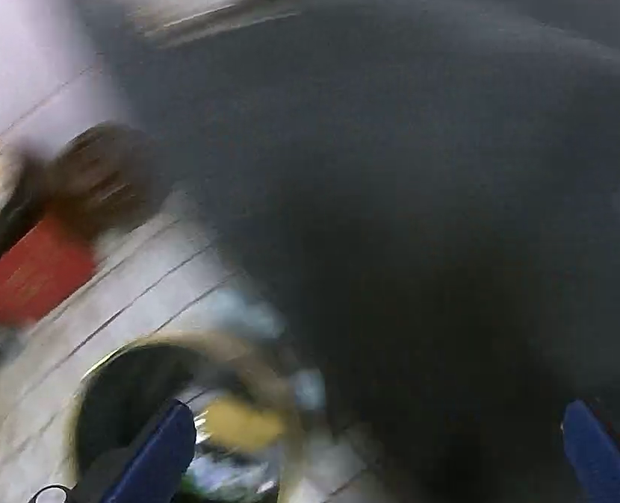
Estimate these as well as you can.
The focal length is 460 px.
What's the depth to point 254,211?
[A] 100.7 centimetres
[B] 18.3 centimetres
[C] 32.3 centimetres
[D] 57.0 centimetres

[B] 18.3 centimetres

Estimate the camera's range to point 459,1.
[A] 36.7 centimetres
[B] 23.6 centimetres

[B] 23.6 centimetres

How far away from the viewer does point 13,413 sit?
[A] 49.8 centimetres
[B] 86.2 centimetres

[B] 86.2 centimetres

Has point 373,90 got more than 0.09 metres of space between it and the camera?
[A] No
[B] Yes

[B] Yes

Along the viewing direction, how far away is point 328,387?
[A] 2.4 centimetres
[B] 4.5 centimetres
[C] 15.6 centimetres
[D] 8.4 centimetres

[C] 15.6 centimetres

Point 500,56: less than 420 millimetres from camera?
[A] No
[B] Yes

[B] Yes

